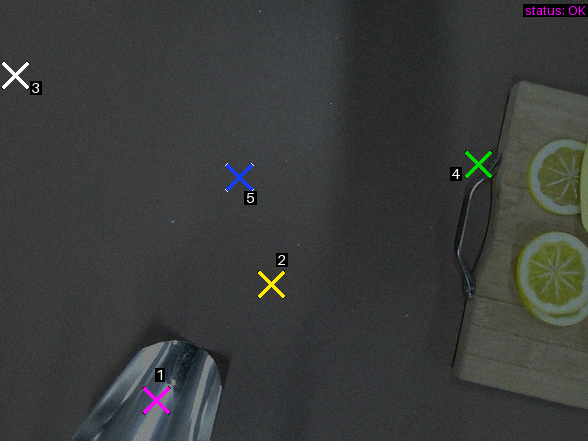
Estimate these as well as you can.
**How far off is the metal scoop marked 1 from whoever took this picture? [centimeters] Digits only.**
31.1

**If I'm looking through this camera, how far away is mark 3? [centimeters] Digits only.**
35.1

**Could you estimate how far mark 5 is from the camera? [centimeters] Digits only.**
34.7

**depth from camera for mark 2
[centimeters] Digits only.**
34.1

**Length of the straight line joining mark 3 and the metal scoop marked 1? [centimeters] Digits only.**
28.6

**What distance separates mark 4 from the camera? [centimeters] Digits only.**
35.0

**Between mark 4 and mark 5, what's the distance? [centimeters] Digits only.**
19.7

